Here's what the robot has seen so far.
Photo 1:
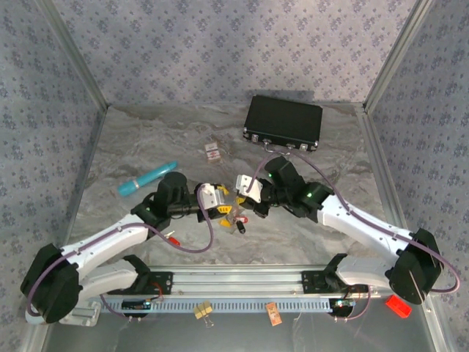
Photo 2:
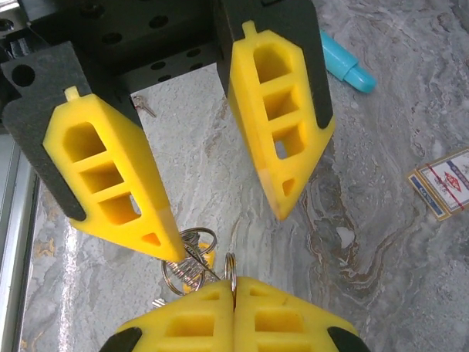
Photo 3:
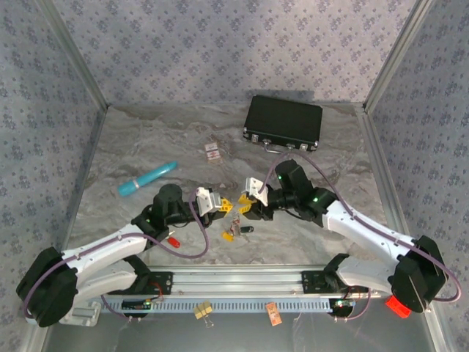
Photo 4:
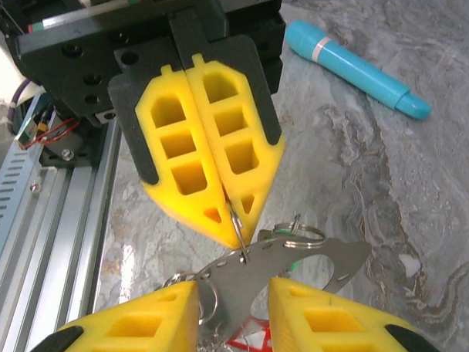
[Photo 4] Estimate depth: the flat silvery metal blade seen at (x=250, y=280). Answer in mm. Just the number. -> 116
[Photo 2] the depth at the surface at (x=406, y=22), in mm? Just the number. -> 491
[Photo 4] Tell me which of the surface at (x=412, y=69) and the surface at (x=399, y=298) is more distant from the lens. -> surface at (x=412, y=69)
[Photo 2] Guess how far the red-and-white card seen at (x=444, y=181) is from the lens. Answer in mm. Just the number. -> 327
